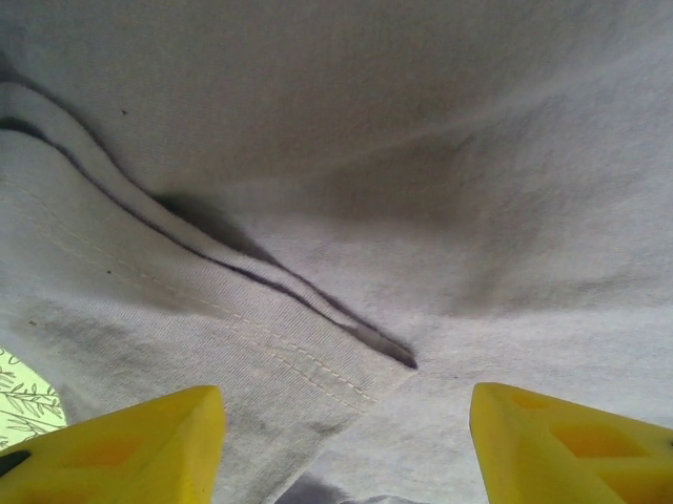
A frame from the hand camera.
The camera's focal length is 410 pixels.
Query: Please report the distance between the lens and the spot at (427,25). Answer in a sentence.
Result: Seen from the camera, the spot at (427,25) lies at a depth of 3.0 inches.
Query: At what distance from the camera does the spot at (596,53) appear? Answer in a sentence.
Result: Seen from the camera, the spot at (596,53) lies at a depth of 3.0 inches.
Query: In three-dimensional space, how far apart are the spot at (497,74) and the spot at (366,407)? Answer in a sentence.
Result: The real-world distance between the spot at (497,74) and the spot at (366,407) is approximately 4.2 inches.
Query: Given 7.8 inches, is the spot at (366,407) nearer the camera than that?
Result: Yes
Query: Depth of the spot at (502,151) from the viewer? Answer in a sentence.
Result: In this image, the depth of the spot at (502,151) is roughly 3.5 inches.
